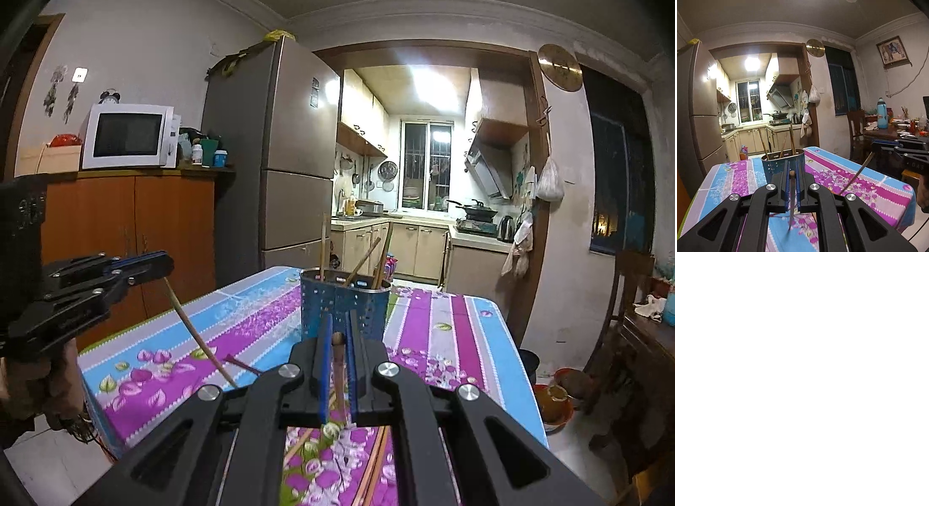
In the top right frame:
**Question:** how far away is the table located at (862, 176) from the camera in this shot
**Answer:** 41.9 cm

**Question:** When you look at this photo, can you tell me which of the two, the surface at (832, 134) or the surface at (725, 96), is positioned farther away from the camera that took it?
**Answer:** the surface at (725, 96)

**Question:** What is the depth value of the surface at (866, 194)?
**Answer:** 30.3 cm

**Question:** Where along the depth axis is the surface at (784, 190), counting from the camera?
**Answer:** 7.6 cm

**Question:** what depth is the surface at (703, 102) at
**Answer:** 75.7 cm

